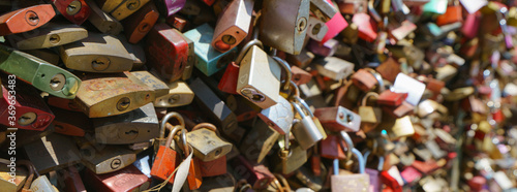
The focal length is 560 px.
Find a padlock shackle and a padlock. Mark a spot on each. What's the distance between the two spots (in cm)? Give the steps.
Padlock shackle: pixel (285, 69), depth ≈ 39.2 cm
Padlock: pixel (48, 36), depth ≈ 31.0 cm
Difference in the image plane ≈ 13.8 cm
Depth difference = 39.2 − 31.0 = 8.2 cm
Straight-line distance = √(difference in the image plane² + depth difference²) = √(13.8² + 8.2²) = 16.1 cm
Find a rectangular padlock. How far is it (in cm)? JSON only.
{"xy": [112, 94], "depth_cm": 32.1}
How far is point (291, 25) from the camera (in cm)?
36.7
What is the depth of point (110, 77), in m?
0.34
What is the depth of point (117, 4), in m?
0.34
